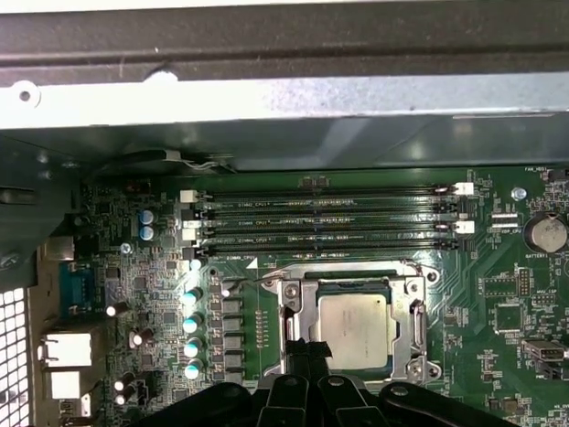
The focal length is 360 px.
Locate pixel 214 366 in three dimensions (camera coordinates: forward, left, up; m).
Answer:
(0.209, 0.041, -0.089)

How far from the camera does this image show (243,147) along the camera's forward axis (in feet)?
0.52

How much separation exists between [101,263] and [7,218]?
0.09 meters

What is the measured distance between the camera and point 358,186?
0.681ft

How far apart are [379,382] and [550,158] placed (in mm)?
161

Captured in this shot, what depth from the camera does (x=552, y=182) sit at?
209 millimetres

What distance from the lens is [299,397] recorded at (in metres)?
0.10

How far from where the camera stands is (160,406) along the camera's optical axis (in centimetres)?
20.9

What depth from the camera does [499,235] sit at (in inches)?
8.23

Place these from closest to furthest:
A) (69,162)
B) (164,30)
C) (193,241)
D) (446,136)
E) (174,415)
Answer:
1. (164,30)
2. (174,415)
3. (446,136)
4. (69,162)
5. (193,241)

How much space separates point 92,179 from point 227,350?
4.96 inches

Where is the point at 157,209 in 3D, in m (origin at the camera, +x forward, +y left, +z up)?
(0.209, 0.073, 0.002)

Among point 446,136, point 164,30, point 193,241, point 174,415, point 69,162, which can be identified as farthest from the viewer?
point 193,241

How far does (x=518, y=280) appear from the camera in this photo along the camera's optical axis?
8.23 inches

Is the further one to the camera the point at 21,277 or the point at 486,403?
the point at 486,403

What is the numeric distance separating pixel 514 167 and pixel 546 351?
104 millimetres

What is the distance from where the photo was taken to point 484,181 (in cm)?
20.9

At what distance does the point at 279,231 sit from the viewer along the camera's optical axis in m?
0.21

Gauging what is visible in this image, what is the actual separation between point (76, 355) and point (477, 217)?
23.0cm

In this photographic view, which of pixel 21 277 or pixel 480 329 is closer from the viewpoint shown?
pixel 21 277

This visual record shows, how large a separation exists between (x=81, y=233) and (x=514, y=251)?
0.25m

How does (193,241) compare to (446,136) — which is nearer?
(446,136)

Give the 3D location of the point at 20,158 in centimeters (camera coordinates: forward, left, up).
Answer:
(12.7, 9.4, 1.9)
